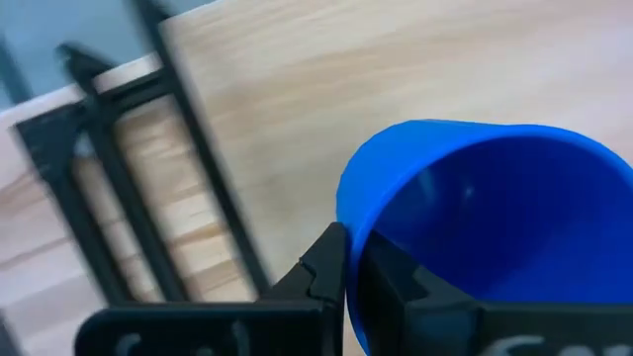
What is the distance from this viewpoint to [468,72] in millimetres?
217

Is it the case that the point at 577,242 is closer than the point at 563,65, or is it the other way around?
the point at 577,242

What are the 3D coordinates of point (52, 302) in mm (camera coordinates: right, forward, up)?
(-286, 339, -130)

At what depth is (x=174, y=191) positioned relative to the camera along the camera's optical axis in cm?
35.6

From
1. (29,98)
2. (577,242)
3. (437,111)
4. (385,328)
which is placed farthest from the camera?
(29,98)

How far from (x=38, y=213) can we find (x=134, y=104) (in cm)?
15.2

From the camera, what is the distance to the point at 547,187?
4.87 inches

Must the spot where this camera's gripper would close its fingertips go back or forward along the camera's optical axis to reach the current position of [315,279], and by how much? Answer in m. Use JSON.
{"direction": "back", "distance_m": 0.043}

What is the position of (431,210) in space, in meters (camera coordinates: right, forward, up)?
(0.060, 0.170, -0.015)

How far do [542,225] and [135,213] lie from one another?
362 mm

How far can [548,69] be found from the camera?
8.74 inches

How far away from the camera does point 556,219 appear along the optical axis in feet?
0.407

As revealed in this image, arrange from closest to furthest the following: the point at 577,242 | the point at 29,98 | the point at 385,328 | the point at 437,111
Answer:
the point at 385,328 → the point at 577,242 → the point at 437,111 → the point at 29,98

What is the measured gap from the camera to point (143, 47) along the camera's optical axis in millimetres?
333

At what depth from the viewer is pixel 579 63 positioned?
0.224 meters

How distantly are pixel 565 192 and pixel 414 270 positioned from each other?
3.34 inches

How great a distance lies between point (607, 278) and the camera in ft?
0.350

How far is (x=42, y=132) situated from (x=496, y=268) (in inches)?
15.98

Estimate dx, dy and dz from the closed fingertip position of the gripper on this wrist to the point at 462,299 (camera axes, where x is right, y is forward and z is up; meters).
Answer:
(0.016, -0.051, -0.003)

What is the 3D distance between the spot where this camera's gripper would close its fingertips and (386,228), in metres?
0.066

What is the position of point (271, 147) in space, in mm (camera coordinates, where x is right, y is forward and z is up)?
(-33, 224, 23)

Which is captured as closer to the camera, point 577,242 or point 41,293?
point 577,242

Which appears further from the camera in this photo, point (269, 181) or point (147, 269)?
point (147, 269)

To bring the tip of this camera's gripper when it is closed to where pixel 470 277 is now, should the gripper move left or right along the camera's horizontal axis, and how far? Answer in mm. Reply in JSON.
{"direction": "right", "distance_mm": 58}

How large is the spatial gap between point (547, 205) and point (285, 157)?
154 mm

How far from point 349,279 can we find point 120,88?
0.342 metres

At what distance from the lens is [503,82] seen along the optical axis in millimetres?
219
